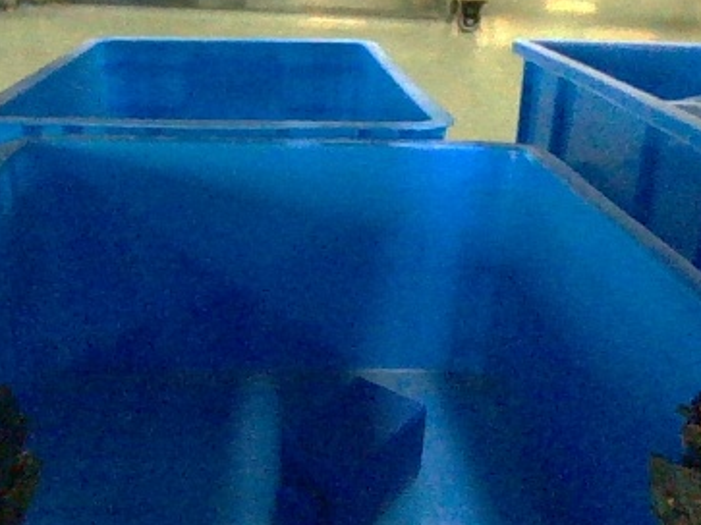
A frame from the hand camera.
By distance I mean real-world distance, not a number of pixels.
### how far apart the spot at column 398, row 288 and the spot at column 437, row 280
1.0 in

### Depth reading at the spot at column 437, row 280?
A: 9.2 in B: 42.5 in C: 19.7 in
C

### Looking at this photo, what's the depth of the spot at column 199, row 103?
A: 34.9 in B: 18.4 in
A

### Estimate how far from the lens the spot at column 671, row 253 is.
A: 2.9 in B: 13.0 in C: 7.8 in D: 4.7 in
B

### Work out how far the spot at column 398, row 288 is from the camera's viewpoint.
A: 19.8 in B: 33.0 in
A

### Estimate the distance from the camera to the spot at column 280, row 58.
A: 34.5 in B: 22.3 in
A

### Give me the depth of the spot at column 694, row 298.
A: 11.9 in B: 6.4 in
A

